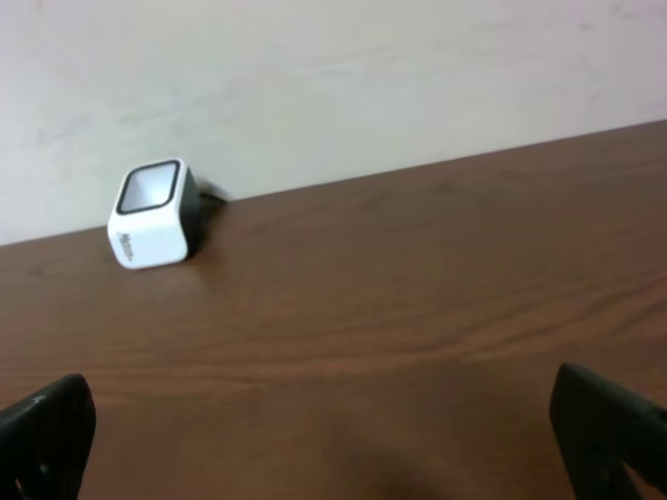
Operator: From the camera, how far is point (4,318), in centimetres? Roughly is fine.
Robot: ~48 centimetres
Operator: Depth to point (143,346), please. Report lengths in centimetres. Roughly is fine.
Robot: ~39 centimetres
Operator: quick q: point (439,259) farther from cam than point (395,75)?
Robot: no
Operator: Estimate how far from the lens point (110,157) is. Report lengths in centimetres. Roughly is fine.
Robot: ~59 centimetres
